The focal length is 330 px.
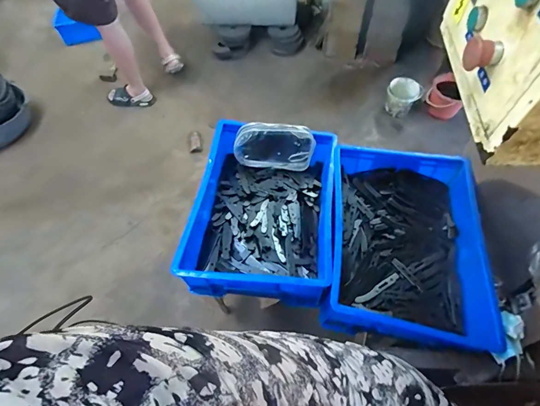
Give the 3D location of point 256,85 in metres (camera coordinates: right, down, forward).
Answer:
(-0.090, -0.783, 2.166)

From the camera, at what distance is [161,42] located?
202.2 centimetres

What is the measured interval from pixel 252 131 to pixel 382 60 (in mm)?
1551

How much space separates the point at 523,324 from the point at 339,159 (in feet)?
1.509

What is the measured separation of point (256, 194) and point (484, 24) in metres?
0.526

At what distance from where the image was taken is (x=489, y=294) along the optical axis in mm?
602

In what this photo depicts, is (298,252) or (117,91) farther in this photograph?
(117,91)

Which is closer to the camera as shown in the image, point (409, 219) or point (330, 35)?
point (409, 219)

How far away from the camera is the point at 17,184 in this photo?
164.9 cm

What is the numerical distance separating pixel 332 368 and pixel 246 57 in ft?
7.174

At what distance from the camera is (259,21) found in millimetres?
2078

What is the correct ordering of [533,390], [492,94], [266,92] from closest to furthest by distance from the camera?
[492,94] < [533,390] < [266,92]

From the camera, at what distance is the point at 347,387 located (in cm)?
24.2

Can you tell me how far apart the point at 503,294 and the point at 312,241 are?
0.393 m

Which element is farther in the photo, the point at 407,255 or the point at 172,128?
the point at 172,128

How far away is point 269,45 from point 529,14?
1.981m

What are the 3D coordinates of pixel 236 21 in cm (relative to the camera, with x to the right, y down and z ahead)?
(-21.4, -115.9, 208.5)

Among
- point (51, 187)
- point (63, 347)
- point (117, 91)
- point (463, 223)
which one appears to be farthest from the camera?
point (117, 91)

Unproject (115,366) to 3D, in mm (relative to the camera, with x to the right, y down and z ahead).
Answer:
(-70, 74, 148)

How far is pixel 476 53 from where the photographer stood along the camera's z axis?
38.5 centimetres

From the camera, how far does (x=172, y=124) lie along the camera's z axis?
1.829 meters

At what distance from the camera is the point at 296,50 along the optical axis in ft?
6.855

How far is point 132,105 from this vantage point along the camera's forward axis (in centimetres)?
193.5
